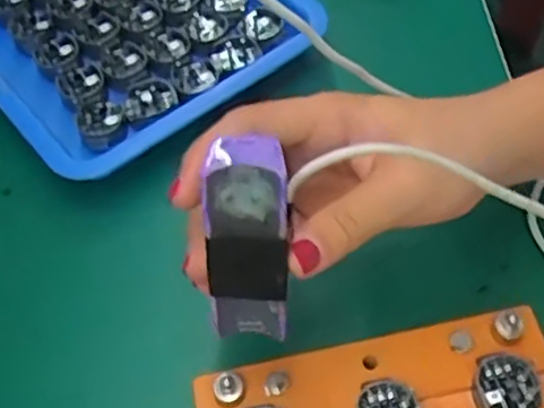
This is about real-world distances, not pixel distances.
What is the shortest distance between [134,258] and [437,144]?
17.0cm

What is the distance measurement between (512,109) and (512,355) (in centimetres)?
10.2

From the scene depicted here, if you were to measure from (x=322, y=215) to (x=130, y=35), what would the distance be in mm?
211

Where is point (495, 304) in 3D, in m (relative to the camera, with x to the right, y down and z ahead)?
(0.104, 0.047, 0.344)

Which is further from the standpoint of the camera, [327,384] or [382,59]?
[382,59]

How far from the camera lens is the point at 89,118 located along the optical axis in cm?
39.0

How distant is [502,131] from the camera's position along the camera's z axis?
0.959ft

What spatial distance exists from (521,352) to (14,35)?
316 mm

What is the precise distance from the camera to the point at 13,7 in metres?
0.436

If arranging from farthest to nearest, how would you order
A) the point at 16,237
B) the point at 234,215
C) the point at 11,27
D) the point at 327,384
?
1. the point at 11,27
2. the point at 16,237
3. the point at 327,384
4. the point at 234,215

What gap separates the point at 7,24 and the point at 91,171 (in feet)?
0.423

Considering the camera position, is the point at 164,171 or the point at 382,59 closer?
the point at 164,171

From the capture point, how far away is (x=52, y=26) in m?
0.428

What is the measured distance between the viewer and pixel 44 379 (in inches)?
13.48

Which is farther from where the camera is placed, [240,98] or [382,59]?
[382,59]

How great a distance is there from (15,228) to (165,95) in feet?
0.342

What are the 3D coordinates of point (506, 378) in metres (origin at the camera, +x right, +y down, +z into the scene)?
(0.096, 0.071, 0.303)

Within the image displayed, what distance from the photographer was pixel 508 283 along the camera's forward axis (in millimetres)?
346

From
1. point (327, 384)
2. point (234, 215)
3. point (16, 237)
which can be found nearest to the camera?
point (234, 215)

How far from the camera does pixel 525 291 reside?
1.124 feet

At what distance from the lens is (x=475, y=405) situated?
302 mm

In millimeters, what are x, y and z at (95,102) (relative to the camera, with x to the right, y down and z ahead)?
(-95, -55, 395)

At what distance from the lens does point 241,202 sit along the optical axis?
0.782ft
